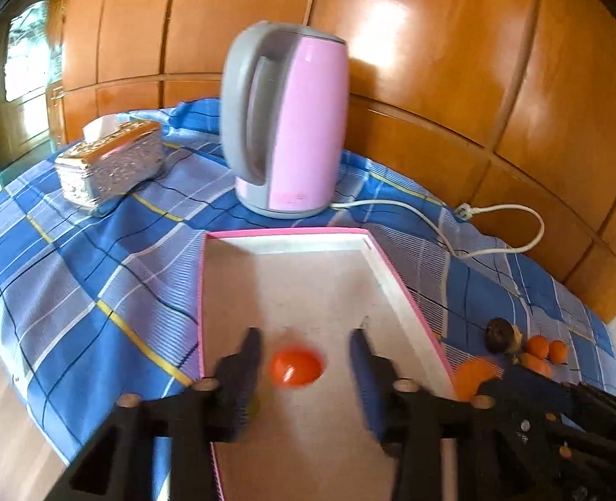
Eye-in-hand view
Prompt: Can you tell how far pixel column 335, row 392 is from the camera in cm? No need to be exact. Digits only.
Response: 18

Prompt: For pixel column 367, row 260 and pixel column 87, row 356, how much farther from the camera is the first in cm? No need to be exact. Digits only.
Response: 15

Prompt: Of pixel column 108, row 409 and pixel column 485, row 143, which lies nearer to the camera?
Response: pixel column 108, row 409

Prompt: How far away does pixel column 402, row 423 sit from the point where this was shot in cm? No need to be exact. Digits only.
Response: 6

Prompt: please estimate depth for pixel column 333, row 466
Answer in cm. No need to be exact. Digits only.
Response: 13

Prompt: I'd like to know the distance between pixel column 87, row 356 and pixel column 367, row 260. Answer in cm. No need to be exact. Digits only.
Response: 30

